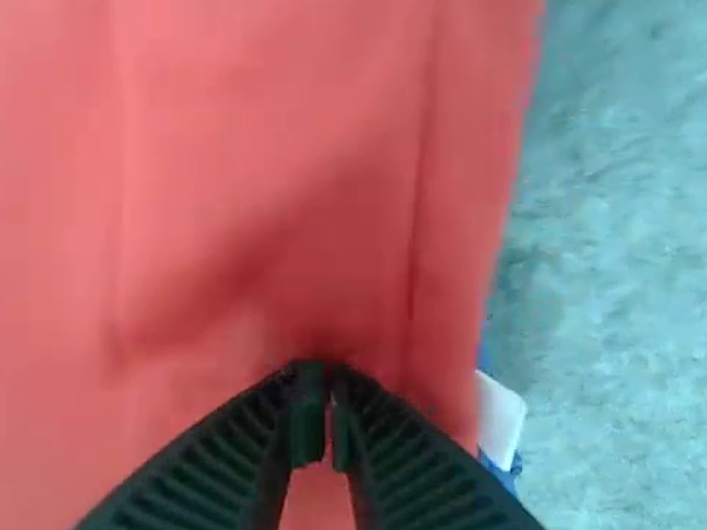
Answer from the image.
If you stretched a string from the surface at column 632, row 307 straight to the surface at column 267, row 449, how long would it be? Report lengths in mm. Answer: Close to 130 mm.
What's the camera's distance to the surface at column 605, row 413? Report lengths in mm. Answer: Approximately 200 mm.
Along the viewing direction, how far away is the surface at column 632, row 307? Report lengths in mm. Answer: Roughly 193 mm.
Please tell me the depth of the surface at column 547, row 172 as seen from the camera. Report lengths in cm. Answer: Roughly 18.2 cm from the viewpoint.
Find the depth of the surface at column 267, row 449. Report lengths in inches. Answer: It's about 4.2 in away.
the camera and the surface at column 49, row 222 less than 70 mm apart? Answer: no
